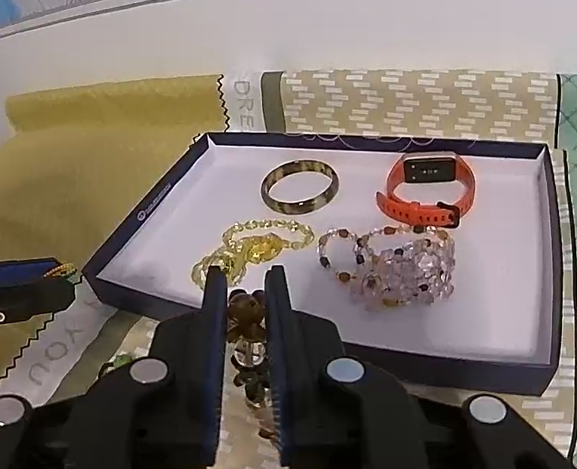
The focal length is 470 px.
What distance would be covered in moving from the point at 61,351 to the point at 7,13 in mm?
550

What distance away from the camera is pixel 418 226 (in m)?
0.31

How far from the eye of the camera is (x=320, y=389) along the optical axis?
8.0 cm

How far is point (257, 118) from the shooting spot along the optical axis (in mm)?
482

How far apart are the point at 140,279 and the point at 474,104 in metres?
0.32

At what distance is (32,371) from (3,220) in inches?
8.94

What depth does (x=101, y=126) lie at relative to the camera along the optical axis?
56.5cm

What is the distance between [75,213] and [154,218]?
0.361 ft

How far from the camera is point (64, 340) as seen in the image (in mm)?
300

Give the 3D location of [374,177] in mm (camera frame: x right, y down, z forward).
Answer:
(69, -44, 364)

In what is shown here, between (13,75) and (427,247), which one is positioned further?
(13,75)

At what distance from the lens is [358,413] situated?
0.07 m

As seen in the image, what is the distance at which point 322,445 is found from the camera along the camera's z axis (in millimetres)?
69

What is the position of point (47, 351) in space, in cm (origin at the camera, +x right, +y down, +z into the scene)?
(-16.8, 8.9, 29.3)

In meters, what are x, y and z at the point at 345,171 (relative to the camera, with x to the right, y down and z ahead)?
(0.047, -0.051, 0.376)

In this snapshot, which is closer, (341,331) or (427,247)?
(341,331)

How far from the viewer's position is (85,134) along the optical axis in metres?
0.56

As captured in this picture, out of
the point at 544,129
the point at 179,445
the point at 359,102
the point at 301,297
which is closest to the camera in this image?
the point at 179,445

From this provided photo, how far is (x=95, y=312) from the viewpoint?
317mm

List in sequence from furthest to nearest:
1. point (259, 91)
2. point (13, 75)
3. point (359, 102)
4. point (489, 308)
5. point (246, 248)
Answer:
point (13, 75)
point (259, 91)
point (359, 102)
point (246, 248)
point (489, 308)

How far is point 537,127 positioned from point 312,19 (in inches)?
9.43

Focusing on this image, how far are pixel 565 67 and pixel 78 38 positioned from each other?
0.58m
